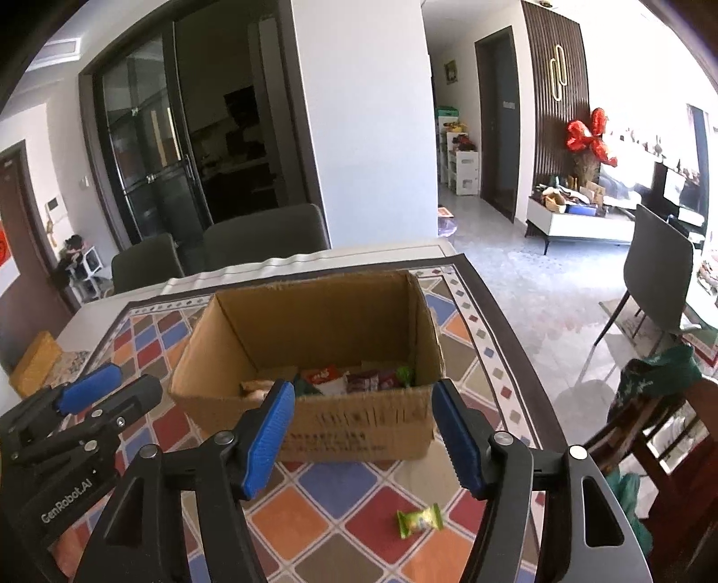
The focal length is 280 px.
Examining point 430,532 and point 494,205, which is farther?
point 494,205

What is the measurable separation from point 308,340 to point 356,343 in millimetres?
60

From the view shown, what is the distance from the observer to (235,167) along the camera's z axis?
2817mm

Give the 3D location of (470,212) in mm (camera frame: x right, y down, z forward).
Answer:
(1174, -1050, 2730)

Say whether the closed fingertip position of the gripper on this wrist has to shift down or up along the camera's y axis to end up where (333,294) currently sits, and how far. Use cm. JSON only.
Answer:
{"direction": "up", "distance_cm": 5.2}

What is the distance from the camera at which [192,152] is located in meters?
1.18

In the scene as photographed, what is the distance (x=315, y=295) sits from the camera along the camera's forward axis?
0.30 metres

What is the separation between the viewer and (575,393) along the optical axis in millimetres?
1020

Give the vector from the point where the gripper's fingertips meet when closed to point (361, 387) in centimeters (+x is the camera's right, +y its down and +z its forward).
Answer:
(-0.2, 5.4, 18.4)

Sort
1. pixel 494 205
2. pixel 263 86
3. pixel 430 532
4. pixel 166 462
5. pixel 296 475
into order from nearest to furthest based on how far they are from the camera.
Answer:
1. pixel 166 462
2. pixel 430 532
3. pixel 296 475
4. pixel 263 86
5. pixel 494 205

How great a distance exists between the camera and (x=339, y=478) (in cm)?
26.2

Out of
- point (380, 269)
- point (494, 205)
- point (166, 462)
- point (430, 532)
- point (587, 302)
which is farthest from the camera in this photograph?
point (494, 205)

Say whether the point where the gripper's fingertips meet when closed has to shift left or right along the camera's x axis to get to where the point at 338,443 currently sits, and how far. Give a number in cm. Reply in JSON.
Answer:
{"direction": "left", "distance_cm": 2.3}

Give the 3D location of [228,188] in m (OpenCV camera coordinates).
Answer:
(-1.674, -1.515, 2.937)

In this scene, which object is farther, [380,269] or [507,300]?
[507,300]

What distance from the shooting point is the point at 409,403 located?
182 mm

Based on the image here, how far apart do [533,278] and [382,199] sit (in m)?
1.24

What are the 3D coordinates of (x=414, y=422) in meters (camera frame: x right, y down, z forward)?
(0.041, 0.089, 0.202)

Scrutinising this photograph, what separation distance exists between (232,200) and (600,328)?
153.77 inches

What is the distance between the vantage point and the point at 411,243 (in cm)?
66.7

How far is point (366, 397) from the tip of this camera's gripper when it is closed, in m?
0.05

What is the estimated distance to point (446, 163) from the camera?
3.30 meters

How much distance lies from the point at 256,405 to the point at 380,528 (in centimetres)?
17.9

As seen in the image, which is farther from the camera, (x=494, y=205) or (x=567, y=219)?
(x=494, y=205)

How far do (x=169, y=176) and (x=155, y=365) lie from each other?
1.46 metres

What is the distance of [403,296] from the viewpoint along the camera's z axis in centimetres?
30.1

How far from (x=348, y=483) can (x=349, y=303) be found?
201 mm
